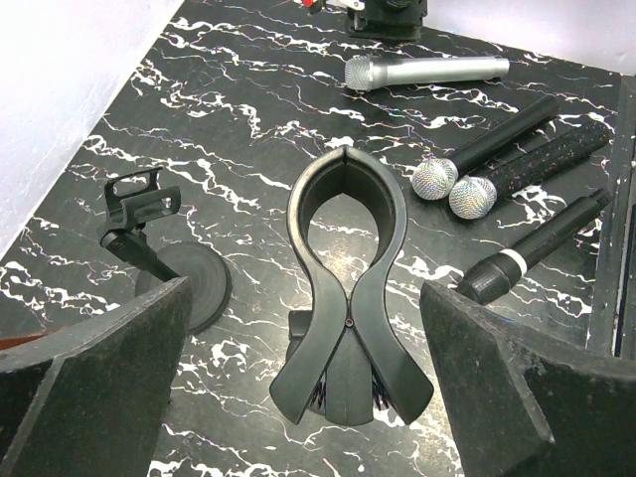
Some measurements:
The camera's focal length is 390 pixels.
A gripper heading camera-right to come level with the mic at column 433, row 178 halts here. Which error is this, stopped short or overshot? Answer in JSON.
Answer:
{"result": "stopped short"}
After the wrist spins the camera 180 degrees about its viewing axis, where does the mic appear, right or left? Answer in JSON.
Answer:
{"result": "left"}
